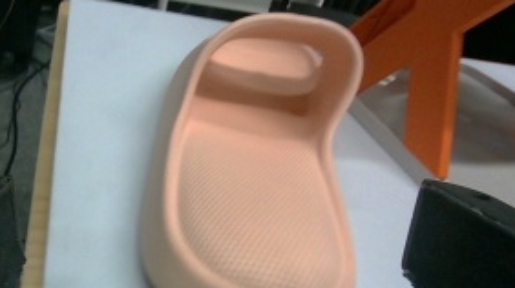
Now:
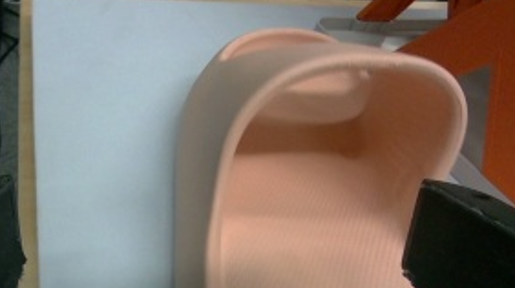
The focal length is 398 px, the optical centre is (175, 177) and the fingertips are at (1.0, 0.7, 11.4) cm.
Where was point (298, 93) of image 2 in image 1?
[260, 69]
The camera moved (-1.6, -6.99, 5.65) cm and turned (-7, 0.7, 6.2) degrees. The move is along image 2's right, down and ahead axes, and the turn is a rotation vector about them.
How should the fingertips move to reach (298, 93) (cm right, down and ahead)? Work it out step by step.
Same point in image 1: (260, 69)
Lens distortion: small
Without the rotation = (260, 69) rotated by (7, -0.7, -6.2) degrees = (243, 6)
Shift in y = 6 − 93 = -87 px
Pixels from centre = 6 − 177 = -171 px
Depth = (focal length × move down − pixels from centre × move ahead) ÷ shift = (398 × (-6.99) − (-171) × 5.65) ÷ (-87) = (-2782.02 − (-966.15)) ÷ (-87) = -1815.87 ÷ (-87) = 20.9 cm
Right of the camera = (x − centre x) × depth ÷ focal length = (298 − 175) × 20.9 ÷ 398 = 6.5 cm
Down from the camera = (y − centre y) × depth ÷ focal length = (93 − 177) × 20.9 ÷ 398 = -4.4 cm
From the fingertips = (right, down, depth) − fingertips = (6.5, -4.4, 20.9) − (1.0, 0.7, 11.4) = (5.5, -5.1, 9.5) cm
If I closed now, would that point be between the fingertips? no
